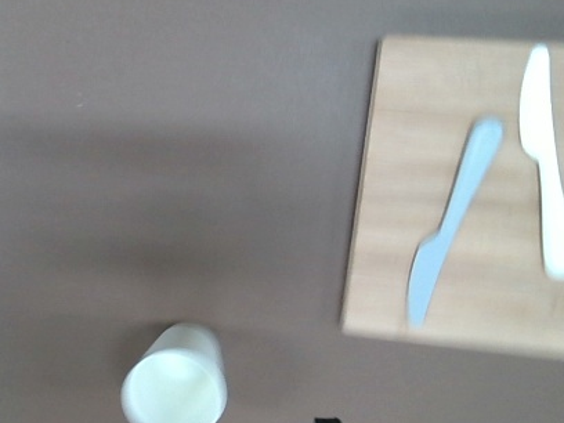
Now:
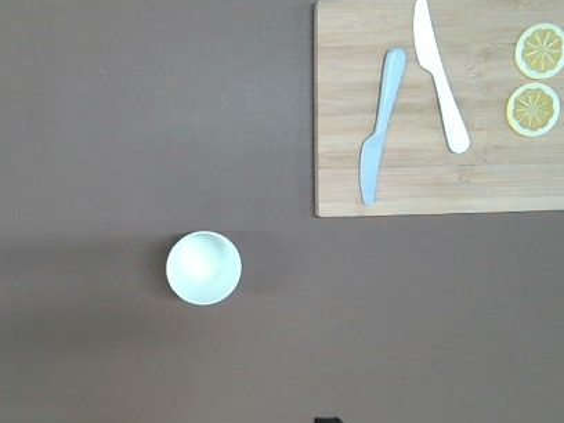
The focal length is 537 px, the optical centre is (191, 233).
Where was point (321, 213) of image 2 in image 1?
[347, 329]
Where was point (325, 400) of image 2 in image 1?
out of view
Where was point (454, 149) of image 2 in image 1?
[551, 271]
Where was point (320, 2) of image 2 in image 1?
[387, 41]
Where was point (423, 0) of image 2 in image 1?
[544, 52]
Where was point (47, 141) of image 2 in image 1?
[5, 187]
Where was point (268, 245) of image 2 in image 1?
[273, 353]
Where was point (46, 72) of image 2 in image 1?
[8, 99]
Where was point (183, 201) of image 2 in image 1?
[168, 283]
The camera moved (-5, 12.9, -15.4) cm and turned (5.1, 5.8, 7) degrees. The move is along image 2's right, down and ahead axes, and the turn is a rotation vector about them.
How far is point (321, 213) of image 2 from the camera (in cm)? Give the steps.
Match in image 1: (347, 329)
Lens distortion: small
Corrected for the turn = (347, 329) rotated by (-5.1, -5.8, -7) degrees = (305, 360)
Disparity in y = 360 - 213 = 147 px
Pixels from centre = 360 - 233 = 127 px
Depth = (focal length * move down - pixels from centre * move ahead) / disparity = (537 * 12.9 - 127 * (-15.4)) / 147 = (6927.3 - (-1955.8)) / 147 = 8883.1 / 147 = 60.4 cm
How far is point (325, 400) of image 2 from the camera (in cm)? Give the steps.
Match in image 1: out of view, so can't triangulate
Depth: about 65.2 cm
